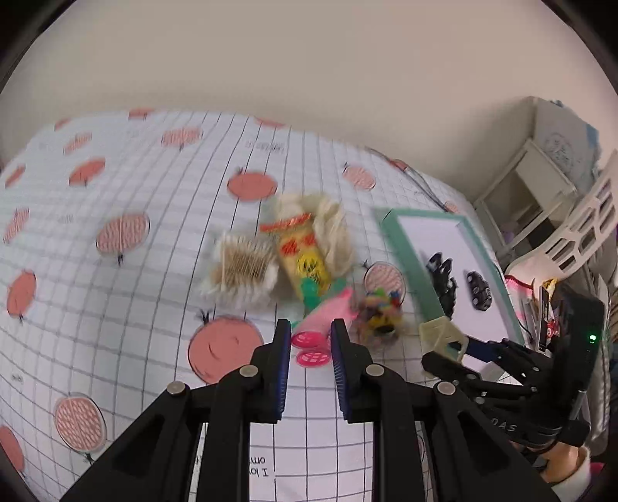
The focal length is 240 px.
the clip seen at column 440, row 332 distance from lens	17 cm
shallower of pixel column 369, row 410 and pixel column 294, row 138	pixel column 369, row 410
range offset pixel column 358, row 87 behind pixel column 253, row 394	31 cm
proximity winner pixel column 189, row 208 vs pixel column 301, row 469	pixel column 301, row 469
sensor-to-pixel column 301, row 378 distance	20 cm
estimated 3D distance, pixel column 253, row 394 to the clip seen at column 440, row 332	17 cm
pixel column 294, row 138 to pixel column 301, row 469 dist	48 cm
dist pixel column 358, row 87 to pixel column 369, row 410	53 cm
